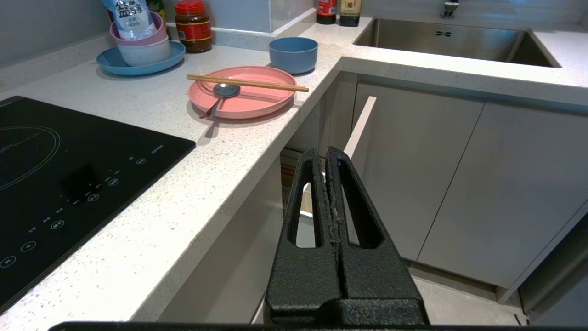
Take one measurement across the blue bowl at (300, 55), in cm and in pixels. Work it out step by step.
Real size ≈ 10.1 cm
Endpoints: (270, 55), (317, 55)
Apparent size = 317 − 270 = 47 px
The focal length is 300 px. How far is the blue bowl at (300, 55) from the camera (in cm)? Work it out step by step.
Distance = focal length × real size ÷ apparent size = 300 × 10.1 ÷ 47 = 64.5 cm
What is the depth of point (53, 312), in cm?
25.9
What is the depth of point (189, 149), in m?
0.433
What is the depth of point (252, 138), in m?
0.467
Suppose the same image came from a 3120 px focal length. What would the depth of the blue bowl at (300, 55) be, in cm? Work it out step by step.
Distance = focal length × real size ÷ apparent size = 3120 × 10.1 ÷ 47 = 670.5 cm
